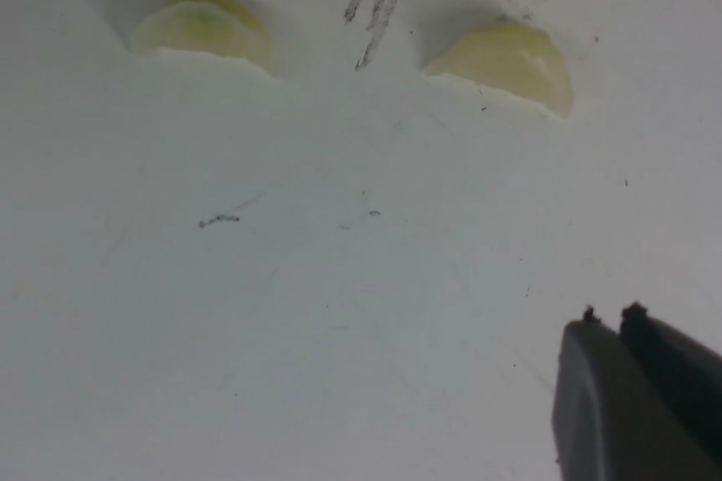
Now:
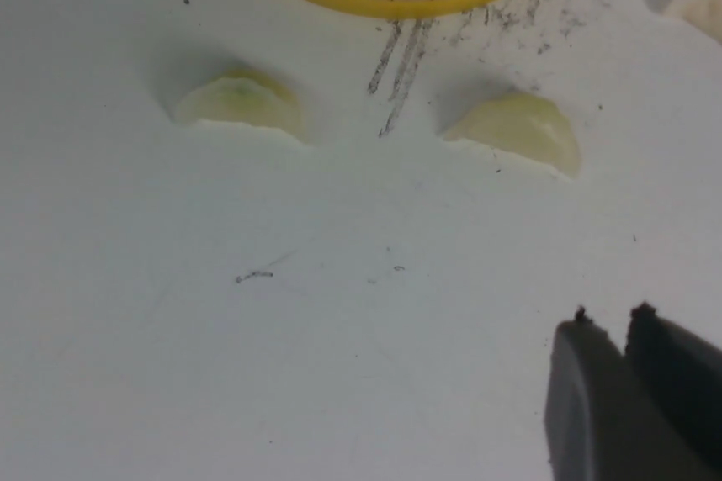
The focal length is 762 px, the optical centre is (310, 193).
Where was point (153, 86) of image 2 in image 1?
[107, 9]
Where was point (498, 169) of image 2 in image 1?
[484, 106]
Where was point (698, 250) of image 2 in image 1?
[695, 196]
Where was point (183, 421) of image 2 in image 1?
[141, 374]
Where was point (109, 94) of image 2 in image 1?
[58, 18]
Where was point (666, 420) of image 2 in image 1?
on the gripper
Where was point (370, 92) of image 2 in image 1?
[347, 19]
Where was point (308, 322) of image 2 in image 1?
[276, 270]
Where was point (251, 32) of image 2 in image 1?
out of view
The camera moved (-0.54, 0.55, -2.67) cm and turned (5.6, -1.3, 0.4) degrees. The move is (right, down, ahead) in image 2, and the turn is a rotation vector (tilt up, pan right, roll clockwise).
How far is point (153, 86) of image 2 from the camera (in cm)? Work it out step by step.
Match in image 1: (107, 9)
Lens distortion: small
Without the rotation = (107, 9) rotated by (-5.6, 1.3, -0.4) degrees = (128, 88)
Parallax in x = 128 - 153 = -25 px
Pixels from centre = 128 - 310 = -182 px
Depth = (focal length * move right - pixels from centre * move ahead) / parallax = (762 * (-0.54) - (-182) * (-2.67)) / (-25) = (-411.48 - 485.94) / (-25) = -897.42 / (-25) = 35.9 cm
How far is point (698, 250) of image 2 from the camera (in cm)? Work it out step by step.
Match in image 1: (695, 196)
Lens distortion: small
Without the rotation = (695, 196) rotated by (-5.6, 1.3, -0.4) degrees = (719, 268)
Parallax in x = 719 - 698 = 21 px
Pixels from centre = 719 - 310 = 409 px
Depth = (focal length * move right - pixels from centre * move ahead) / parallax = (762 * (-0.54) - 409 * (-2.67)) / 21 = (-411.48 - (-1092.03)) / 21 = 680.55 / 21 = 32.4 cm
